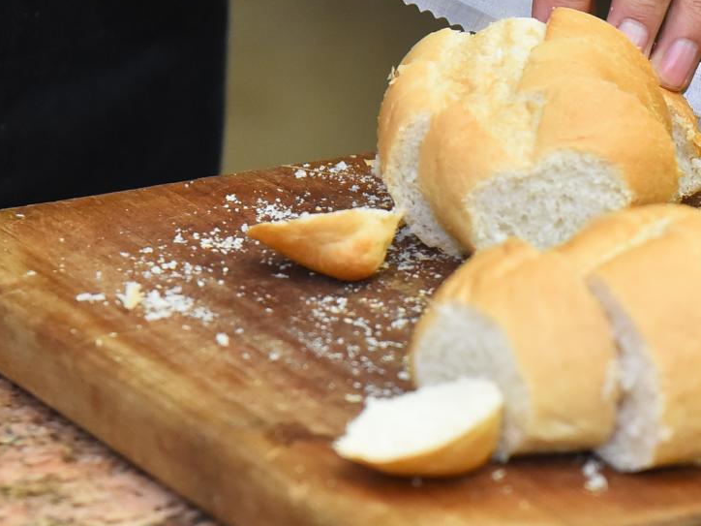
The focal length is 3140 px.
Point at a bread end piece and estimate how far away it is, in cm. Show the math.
Location: (426, 430)
Opposite edges: (335, 449), (502, 415)
Span in pixels = sqrt((502 - 335)^2 + (449 - 415)^2) = 170 px
Actual span ≈ 4.3 cm
Depth = focal length * actual span / span in pixels = 3140 * 4.3 / 170 = 79.4 cm
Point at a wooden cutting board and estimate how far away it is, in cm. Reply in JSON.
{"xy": [565, 521], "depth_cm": 78.7}
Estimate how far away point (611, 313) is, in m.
0.82
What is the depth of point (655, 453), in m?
0.81
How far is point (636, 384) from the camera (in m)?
0.81
